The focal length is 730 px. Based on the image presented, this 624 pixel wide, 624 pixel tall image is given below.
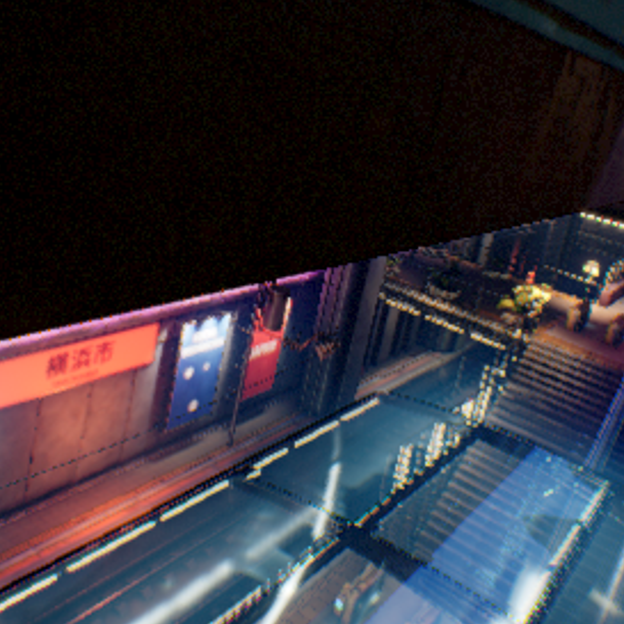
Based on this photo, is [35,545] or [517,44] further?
[35,545]

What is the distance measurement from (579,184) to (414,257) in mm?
37113

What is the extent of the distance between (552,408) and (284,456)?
11228 millimetres

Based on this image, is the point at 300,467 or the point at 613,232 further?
the point at 613,232

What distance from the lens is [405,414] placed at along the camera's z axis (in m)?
40.0

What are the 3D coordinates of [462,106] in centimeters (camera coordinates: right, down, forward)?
(70, -97, 333)

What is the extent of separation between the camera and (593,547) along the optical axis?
2748 cm

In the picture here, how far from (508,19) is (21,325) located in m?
2.76

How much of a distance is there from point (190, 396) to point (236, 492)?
4216 mm

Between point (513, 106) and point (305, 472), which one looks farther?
point (305, 472)

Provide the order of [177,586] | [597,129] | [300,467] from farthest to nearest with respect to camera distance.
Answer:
[300,467], [177,586], [597,129]

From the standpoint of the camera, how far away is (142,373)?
90.2 ft

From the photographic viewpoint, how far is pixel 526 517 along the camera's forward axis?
28.1m

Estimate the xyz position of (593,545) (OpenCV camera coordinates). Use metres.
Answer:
(9.63, 7.71, 27.45)

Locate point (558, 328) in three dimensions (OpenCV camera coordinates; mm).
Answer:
(11445, 467, 35222)

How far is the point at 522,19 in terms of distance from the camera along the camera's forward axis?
354 centimetres

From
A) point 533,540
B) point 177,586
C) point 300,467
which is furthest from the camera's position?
point 300,467

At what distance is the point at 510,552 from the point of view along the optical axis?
1078 inches

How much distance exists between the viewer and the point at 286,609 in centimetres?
2388

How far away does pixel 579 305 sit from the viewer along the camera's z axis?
35.1m

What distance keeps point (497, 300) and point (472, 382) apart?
10.4 meters

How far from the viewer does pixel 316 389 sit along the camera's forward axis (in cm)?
3509

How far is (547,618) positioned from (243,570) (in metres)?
10.0
